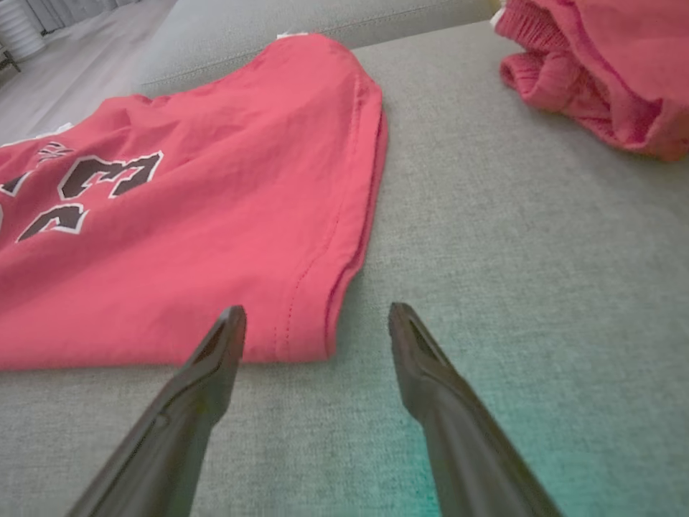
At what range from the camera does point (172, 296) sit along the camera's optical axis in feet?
0.45

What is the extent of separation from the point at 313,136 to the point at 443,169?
73mm

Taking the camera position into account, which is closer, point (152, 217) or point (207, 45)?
point (152, 217)

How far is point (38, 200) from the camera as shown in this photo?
21.3 centimetres

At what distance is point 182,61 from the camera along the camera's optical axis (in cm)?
51.2

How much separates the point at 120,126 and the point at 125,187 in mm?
97

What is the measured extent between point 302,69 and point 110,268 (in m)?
0.18

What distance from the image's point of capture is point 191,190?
0.603ft

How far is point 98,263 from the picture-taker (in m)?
0.17

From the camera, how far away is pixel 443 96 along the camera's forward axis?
226 mm

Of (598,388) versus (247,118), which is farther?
(247,118)

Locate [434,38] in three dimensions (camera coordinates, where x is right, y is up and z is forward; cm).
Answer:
(7.2, 17.6, 30.3)

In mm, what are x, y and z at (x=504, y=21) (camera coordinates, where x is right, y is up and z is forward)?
(87, 130, 209)

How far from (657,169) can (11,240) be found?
1.125 feet

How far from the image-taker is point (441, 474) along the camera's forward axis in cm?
6.9

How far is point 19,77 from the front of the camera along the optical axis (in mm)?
2168

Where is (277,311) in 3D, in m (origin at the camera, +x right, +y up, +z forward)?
(-0.024, -0.019, 0.125)

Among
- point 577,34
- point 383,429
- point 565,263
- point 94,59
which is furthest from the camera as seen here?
point 94,59

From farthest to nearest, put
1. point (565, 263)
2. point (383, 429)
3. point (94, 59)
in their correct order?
point (94, 59), point (565, 263), point (383, 429)

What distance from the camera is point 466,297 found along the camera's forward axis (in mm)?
135

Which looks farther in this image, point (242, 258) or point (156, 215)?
point (156, 215)

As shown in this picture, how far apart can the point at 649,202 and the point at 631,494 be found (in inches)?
4.46

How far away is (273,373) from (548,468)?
0.292 ft
